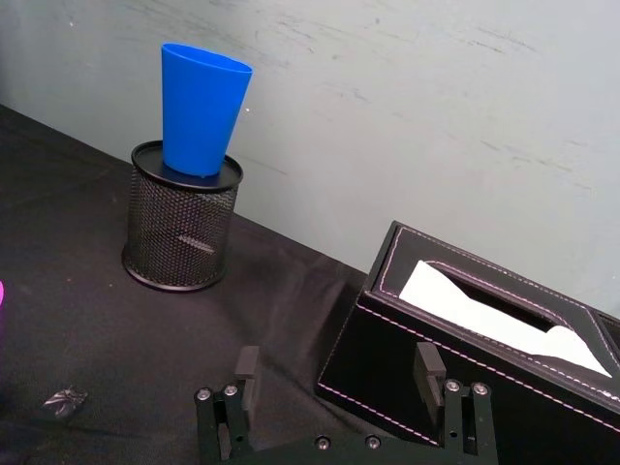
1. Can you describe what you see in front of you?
A blue cup sits on an upside-down black mesh holder beside a black stitched tissue box, on a dark cloth against a pale grey wall.
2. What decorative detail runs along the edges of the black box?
Light pinkish stitching.
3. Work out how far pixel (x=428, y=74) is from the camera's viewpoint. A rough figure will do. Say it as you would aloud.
Sixty centimetres
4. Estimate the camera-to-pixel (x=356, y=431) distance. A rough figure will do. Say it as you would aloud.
Twenty-five centimetres
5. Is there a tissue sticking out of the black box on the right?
Yes, there is.
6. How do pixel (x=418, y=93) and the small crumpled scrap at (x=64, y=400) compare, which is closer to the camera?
The small crumpled scrap at (x=64, y=400)
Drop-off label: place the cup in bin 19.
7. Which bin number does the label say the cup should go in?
The label says the cup should go in bin 19.
